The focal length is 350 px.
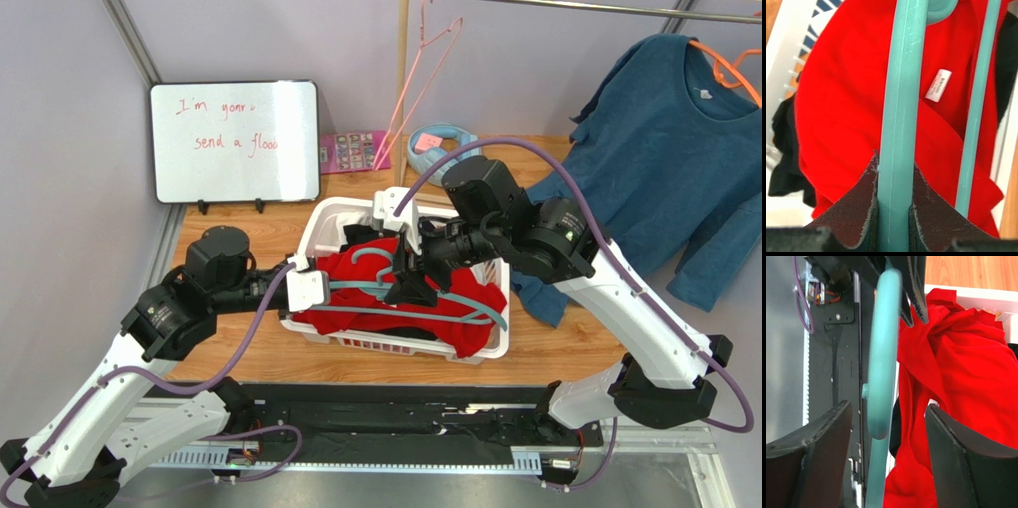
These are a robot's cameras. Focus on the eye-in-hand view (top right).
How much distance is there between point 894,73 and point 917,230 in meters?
0.04

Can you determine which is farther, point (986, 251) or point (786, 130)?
point (786, 130)

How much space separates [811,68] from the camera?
0.30m

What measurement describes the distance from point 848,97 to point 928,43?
79 mm

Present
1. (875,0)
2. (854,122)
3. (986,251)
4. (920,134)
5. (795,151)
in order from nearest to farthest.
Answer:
(986,251)
(920,134)
(854,122)
(875,0)
(795,151)

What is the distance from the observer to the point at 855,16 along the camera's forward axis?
319 millimetres

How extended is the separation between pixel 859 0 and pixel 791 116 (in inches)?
6.06

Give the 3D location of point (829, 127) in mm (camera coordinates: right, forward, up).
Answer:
(-51, 284, -1)

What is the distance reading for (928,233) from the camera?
7.4cm

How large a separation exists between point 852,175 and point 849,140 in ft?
0.09

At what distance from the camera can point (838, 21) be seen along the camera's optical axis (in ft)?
1.03

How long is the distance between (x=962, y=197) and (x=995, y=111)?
89 mm

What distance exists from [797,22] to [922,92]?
25.7 centimetres

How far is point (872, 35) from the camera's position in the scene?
1.043 feet

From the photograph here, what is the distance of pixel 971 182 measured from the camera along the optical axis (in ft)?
0.70

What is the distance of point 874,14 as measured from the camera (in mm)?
326

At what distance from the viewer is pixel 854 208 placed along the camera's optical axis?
0.09m

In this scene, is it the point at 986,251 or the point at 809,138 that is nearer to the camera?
the point at 986,251

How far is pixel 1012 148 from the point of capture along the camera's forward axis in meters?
0.28

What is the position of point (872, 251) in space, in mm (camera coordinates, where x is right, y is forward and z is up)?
(-2, 40, -14)

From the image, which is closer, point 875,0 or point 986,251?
point 986,251

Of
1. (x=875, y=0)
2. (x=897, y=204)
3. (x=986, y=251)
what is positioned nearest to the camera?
(x=986, y=251)

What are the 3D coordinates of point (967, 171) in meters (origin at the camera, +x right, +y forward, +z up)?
(0.046, 0.211, -0.028)
